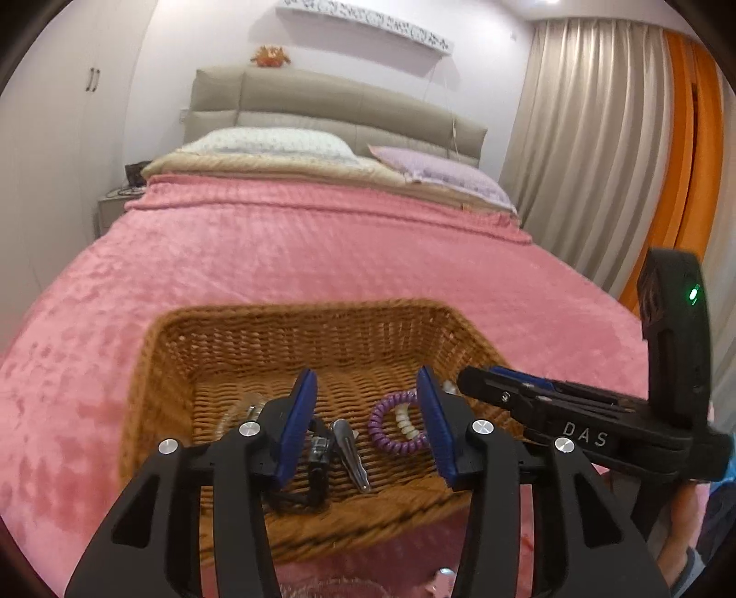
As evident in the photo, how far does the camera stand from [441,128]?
59.95 inches

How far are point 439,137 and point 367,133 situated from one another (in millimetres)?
499

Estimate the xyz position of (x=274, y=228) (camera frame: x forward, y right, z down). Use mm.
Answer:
(575, -202, -164)

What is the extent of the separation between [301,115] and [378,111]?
443 millimetres

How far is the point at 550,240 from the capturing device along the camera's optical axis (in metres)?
1.679

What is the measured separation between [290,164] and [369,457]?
0.963 meters

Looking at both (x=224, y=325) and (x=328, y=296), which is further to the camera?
(x=328, y=296)

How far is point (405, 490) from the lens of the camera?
14.8 centimetres

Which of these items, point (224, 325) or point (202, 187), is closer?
point (224, 325)

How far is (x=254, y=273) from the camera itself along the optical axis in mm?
388

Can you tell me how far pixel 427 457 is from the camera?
0.632 ft

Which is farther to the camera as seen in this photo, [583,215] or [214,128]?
[583,215]

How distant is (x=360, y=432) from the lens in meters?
0.199

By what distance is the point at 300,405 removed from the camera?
0.309ft

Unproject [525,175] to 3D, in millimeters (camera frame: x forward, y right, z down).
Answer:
(1844, 1257, -1029)

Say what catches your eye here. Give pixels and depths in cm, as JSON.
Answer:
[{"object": "wicker basket", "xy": [321, 331], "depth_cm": 24.6}, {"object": "silver hair clip", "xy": [350, 447], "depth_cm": 17.5}, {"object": "pink bedspread", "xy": [321, 257], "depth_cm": 48.9}]

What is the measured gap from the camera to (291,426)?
82 millimetres

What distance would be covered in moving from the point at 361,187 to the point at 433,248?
0.476 m
